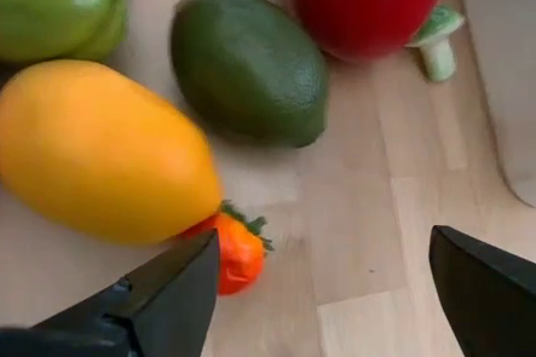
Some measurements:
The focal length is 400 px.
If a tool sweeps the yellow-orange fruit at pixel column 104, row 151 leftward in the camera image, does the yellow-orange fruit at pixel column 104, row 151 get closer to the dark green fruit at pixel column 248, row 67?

no

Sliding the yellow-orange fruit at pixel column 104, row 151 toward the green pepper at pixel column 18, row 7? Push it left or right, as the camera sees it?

left

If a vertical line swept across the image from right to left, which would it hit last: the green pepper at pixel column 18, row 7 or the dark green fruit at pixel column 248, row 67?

the green pepper

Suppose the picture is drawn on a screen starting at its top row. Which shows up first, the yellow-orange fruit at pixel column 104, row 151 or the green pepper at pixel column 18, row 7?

the green pepper

